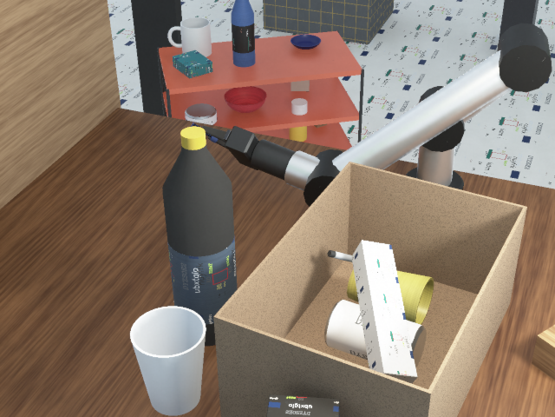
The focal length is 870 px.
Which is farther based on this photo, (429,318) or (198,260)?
(429,318)

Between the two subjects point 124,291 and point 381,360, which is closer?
point 381,360

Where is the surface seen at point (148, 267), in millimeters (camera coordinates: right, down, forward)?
(-199, 90, 1346)

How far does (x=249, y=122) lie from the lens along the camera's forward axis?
234.7cm

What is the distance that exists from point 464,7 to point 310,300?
355.3 cm

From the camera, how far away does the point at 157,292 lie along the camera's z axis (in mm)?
1296

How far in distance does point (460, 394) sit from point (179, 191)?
0.423 m

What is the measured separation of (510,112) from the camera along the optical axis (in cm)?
354.6

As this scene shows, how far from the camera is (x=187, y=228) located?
108.9cm

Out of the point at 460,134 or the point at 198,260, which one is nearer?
the point at 198,260

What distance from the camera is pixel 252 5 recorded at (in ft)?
14.919

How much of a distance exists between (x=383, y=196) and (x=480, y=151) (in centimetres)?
212.7

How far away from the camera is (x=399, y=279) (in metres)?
1.199

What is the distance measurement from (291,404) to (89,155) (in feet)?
2.724

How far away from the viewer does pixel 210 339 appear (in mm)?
1192

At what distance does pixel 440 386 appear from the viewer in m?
0.927

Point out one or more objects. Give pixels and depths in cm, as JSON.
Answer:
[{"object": "bottle", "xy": [199, 230], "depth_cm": 108.9}]

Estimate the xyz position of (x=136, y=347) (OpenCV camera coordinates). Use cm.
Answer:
(-16.7, 16.4, 103.5)
